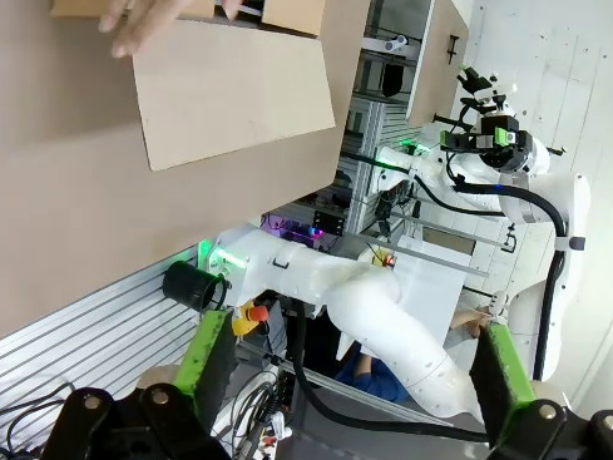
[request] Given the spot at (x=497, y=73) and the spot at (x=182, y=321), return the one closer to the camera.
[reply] the spot at (x=182, y=321)
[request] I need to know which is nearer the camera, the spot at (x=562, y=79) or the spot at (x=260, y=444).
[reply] The nearer one is the spot at (x=260, y=444).
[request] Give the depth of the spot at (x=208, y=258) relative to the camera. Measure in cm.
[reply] About 92 centimeters.
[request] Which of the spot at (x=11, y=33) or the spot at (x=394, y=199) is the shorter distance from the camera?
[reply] It's the spot at (x=11, y=33).
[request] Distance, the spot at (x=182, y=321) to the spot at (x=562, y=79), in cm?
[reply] 278 centimeters or so.
